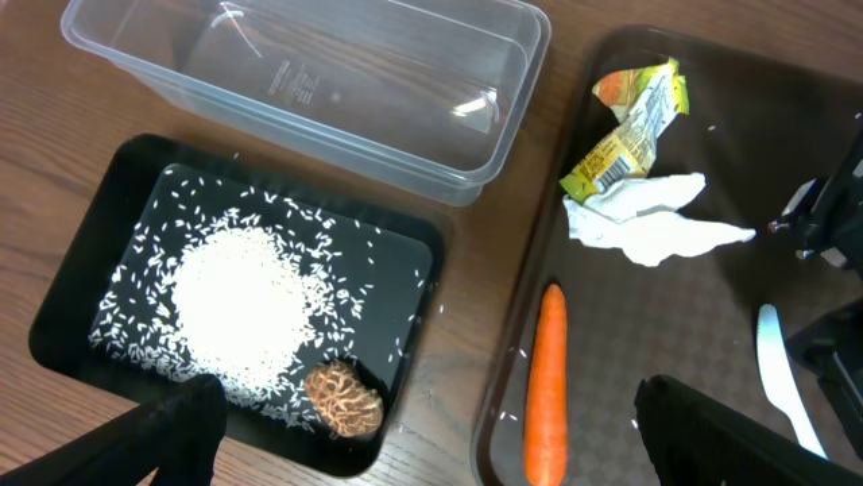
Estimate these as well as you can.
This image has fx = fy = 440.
Would the white tissue survive a crop that discards the left half of the image?
Answer: yes
To push the white tissue off the nearer of the photo's left and right edges, which side of it do I poke, left or right?
Answer: left
If the camera image were mistakenly flipped horizontally, would the orange carrot appear to the left or right of the gripper?
Answer: left
